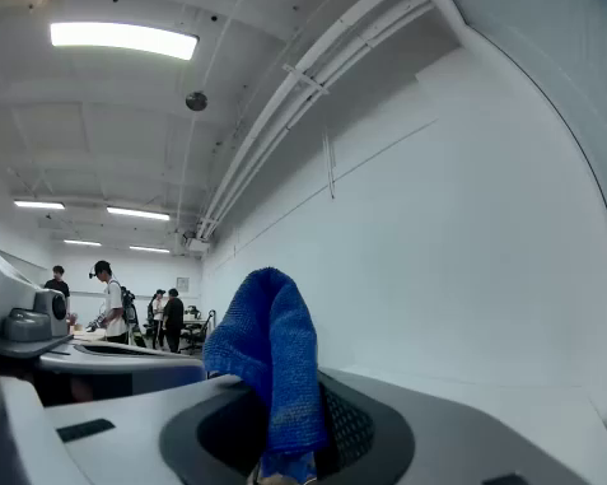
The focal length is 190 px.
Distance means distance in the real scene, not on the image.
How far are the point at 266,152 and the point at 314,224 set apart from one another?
92.6 centimetres

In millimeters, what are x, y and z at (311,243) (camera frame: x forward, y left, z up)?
(1649, -65, -11)

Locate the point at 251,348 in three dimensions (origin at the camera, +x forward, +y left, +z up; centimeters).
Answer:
(8.6, 2.6, -5.3)

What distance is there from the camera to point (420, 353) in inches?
31.54

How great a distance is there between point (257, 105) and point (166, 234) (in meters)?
4.12

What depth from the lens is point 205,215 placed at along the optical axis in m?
2.99

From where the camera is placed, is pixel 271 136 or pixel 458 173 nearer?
pixel 458 173

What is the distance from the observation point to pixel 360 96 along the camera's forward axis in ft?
4.79

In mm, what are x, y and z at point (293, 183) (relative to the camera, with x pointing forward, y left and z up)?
(2026, 105, 621)

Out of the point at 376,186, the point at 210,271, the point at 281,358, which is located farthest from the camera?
the point at 210,271

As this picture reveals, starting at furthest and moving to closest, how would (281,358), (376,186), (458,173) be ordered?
1. (376,186)
2. (458,173)
3. (281,358)

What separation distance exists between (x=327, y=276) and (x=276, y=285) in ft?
4.47

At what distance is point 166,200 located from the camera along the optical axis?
3.44 m

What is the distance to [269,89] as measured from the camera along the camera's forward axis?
177.0 centimetres

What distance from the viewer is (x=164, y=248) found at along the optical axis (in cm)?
432.2

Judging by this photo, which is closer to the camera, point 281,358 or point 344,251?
point 281,358

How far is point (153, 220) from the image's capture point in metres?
3.82

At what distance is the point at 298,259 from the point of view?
175.7 centimetres

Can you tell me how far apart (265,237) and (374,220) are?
146.3cm

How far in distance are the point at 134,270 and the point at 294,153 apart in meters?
4.82

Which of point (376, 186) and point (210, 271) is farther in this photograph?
point (210, 271)

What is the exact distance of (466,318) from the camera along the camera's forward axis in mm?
684

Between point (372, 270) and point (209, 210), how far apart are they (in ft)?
8.64
